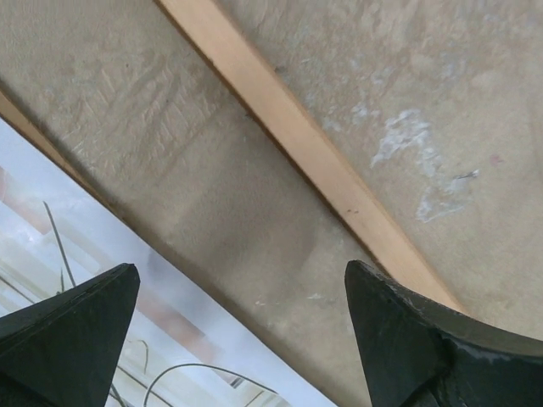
Give me the depth of pixel column 262, row 341. Answer in centimeters. -> 18.1 centimeters
From where this photo was taken, how far away is pixel column 243, row 67 (centimeters)? -> 14.6 centimeters
please estimate depth for pixel column 323, row 376
Answer in centimeters. -> 18.9 centimeters
What depth would a depth sensor at the camera report for pixel column 326, row 231 (centimeters)? -> 17.6 centimeters
Need depth of pixel column 431, row 275 from the camera. Answer in centimeters. -> 18.2 centimeters
camera to pixel column 483, row 28 distance pls
Answer in centimeters. -> 16.9 centimeters
